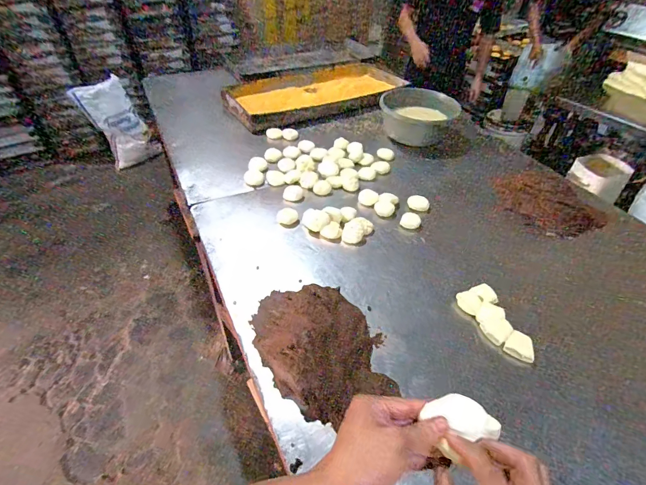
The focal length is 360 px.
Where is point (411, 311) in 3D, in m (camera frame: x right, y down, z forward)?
(0.204, 0.160, 0.821)

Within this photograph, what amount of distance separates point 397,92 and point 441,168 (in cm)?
39.4

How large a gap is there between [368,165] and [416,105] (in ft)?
1.204

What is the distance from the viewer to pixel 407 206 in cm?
109.5

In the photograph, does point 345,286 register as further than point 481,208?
No

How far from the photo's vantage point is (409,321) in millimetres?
800

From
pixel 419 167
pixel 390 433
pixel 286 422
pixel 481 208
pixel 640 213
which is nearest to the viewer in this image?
pixel 390 433

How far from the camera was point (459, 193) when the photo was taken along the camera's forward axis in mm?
1145

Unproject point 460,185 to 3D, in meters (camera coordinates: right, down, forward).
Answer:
(0.441, -0.182, 1.176)

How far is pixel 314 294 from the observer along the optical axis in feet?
2.413

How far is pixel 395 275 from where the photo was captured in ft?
2.944

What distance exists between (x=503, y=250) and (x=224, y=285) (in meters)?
0.733

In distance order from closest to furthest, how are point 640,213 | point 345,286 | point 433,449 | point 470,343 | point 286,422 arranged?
point 433,449 < point 286,422 < point 470,343 < point 345,286 < point 640,213

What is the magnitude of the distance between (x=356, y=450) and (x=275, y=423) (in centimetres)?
35.6

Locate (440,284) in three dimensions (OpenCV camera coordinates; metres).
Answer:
(0.290, 0.105, 0.888)

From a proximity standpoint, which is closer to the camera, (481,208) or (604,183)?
(481,208)

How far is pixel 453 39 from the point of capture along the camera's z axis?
85.48 inches

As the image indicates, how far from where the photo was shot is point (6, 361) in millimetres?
315

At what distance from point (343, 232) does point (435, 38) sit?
1.767 metres

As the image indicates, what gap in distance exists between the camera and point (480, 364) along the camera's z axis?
0.726 m

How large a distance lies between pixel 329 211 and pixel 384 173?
33.0 centimetres

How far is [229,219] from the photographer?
1.041 m
